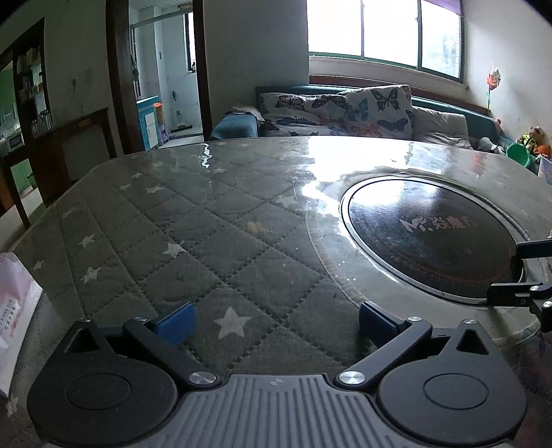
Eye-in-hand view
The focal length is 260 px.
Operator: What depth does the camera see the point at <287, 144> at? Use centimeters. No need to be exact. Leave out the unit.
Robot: 48
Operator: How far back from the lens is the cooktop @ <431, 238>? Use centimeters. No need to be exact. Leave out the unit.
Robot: 23
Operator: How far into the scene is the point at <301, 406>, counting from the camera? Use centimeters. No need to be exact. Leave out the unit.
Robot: 5
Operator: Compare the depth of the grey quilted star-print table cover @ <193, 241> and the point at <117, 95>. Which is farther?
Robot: point at <117, 95>
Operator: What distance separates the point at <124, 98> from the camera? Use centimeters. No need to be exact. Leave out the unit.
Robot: 166
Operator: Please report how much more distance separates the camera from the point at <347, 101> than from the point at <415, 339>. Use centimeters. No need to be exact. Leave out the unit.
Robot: 145
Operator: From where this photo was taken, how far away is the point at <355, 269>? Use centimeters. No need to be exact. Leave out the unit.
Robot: 20
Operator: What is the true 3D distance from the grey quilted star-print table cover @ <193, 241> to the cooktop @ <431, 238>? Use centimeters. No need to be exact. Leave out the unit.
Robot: 24
